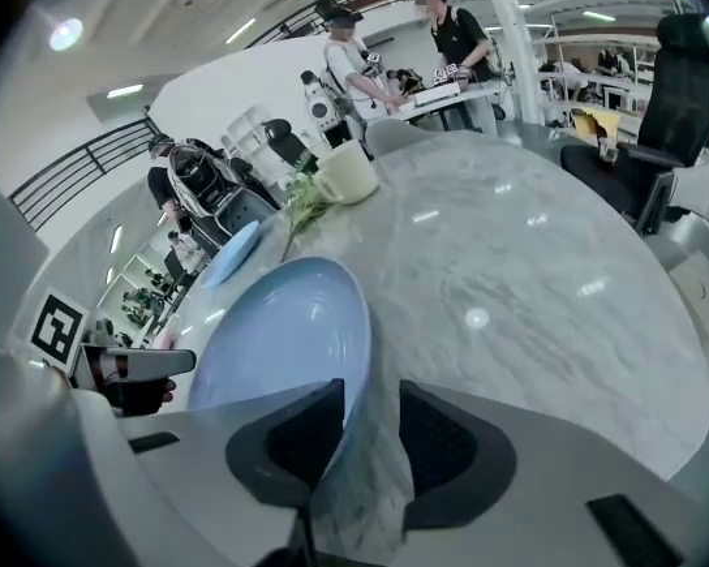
> What's the depth of point [425, 252] in this frame? Measure in mm. No need to be exact. Leave out the unit.
187
> Estimate how far from the lens point [232, 213] is. Measure in mm. No need to be exact. Leave out the unit.
989
> From where this photo was taken, how far away is point [381, 342]? Measure in mm. No need to be exact. Leave out the unit.
151
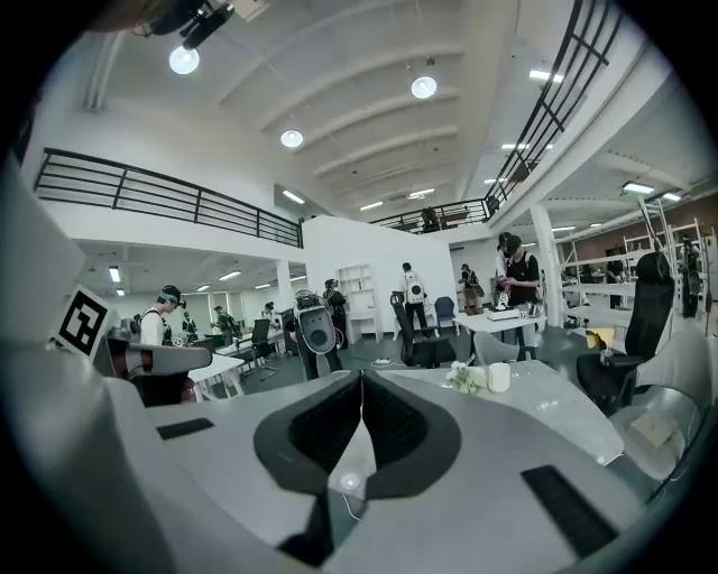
> What's the depth of point [379, 194] in this frame? Measure in mm. No need to be exact. Leave out the unit.
7568
> Estimate how far from the lens point [267, 240] is. Measure in mm. No need to be exact. Leave out the unit.
3774
> From where this photo was taken, how far away is point [396, 220]? Measure in mm. No need to be exact. Leave out the unit.
6158
